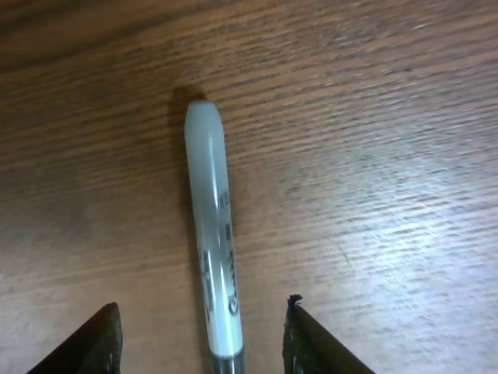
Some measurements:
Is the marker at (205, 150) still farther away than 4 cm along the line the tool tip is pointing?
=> no
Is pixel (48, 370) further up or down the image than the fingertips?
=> down
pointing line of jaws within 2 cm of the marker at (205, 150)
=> no
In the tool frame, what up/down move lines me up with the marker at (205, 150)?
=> up by 4.1 cm
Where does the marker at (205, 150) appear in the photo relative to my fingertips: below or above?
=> above
